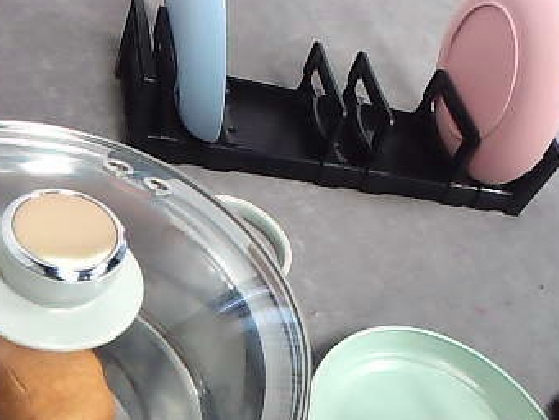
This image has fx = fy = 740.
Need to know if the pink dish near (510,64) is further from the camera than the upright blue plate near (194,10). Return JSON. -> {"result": true}
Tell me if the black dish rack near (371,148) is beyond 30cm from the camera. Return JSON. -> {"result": true}
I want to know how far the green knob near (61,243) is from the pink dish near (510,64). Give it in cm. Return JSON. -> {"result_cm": 50}
